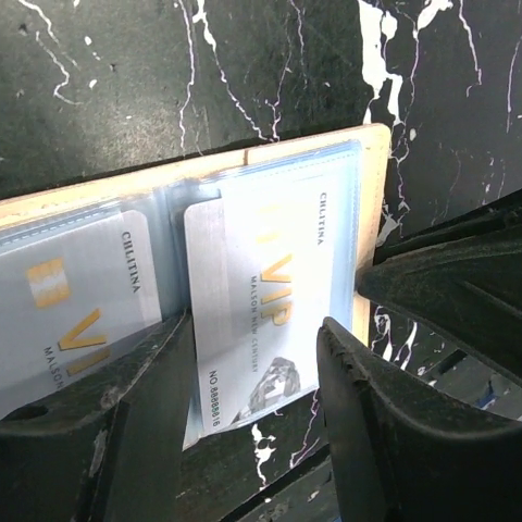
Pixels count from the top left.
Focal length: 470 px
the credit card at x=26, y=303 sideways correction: left: 2.1 inches
